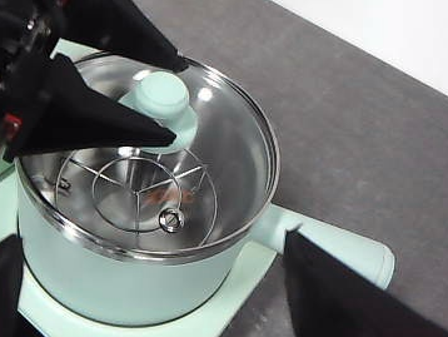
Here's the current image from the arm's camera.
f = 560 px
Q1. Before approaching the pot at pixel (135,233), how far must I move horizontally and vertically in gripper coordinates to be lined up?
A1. Left: 1.1 cm and down: 12.9 cm.

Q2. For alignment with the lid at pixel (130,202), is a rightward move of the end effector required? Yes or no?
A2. No.

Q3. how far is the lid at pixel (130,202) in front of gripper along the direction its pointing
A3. 23.0 cm.

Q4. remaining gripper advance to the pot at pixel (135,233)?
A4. 20.5 cm.

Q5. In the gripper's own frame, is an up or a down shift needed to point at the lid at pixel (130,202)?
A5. Down.

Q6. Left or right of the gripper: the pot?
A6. Left.

